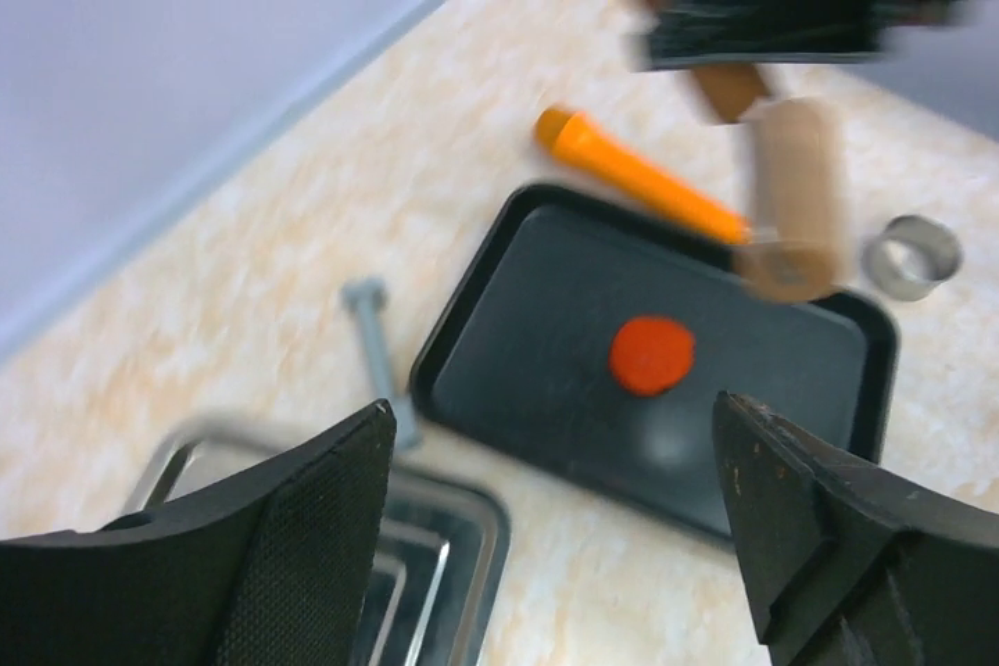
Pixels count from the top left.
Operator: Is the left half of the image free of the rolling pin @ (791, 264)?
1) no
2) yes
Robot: 2
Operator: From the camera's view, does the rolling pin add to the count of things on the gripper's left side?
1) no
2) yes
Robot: 1
